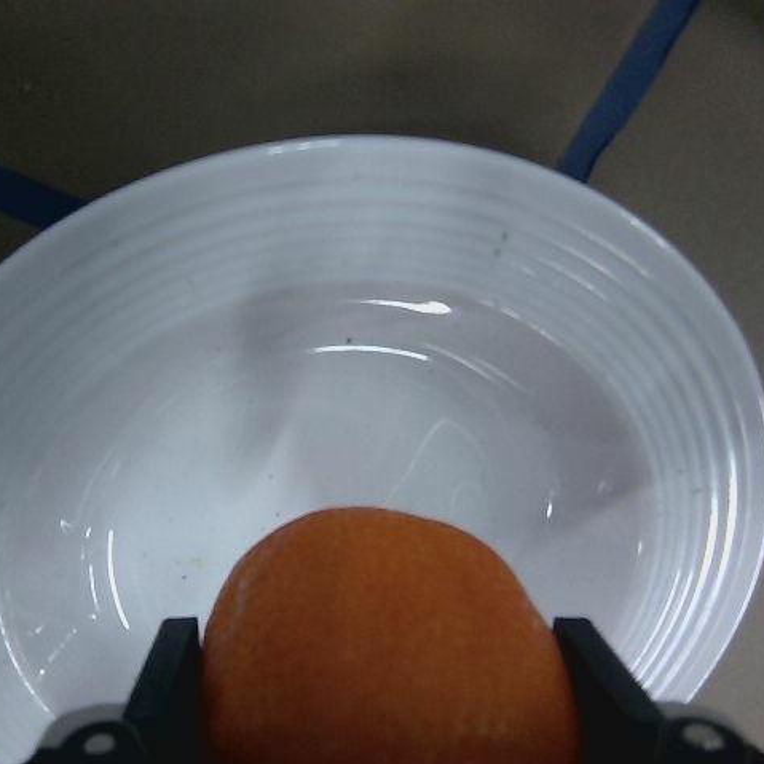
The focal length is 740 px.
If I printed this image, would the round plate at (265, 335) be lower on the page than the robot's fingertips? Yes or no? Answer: No.
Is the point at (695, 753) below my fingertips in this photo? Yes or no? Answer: Yes.
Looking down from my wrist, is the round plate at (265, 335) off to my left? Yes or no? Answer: Yes.
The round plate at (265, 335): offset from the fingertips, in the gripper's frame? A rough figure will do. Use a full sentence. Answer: The TCP reaches the round plate at (265, 335) after a tool-frame translation of 2 cm left, 7 cm up and 1 cm forward.
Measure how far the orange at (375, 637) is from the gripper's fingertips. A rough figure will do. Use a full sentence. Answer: The Euclidean distance from the gripper fingertips to the orange at (375, 637) is 4 cm.
